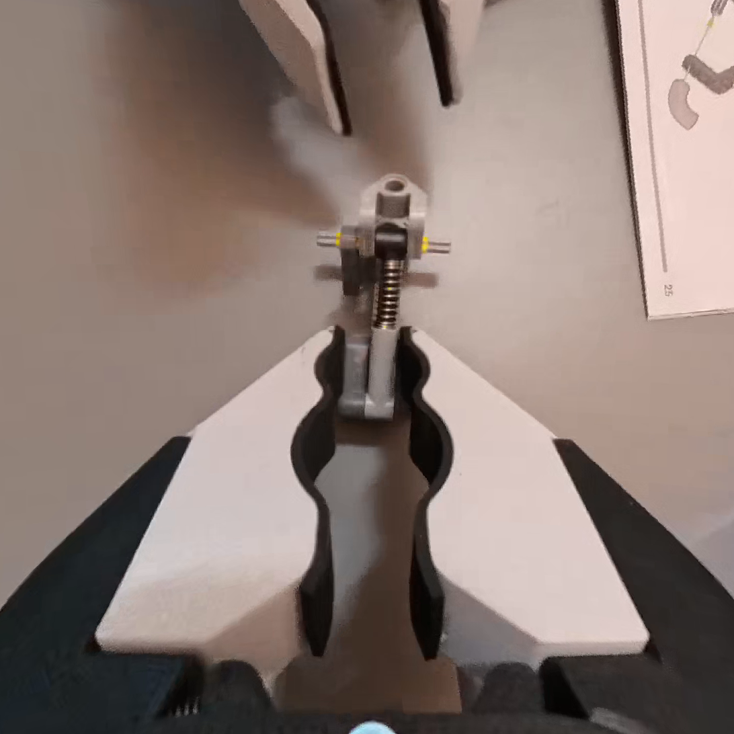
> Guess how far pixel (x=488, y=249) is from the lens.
17.7 centimeters
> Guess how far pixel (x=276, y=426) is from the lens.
9.6 centimeters
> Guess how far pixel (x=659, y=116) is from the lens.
17.7 centimeters
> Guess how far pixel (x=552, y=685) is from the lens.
6.1 centimeters
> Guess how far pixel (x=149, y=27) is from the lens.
18.9 centimeters
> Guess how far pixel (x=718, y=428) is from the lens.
16.8 centimeters
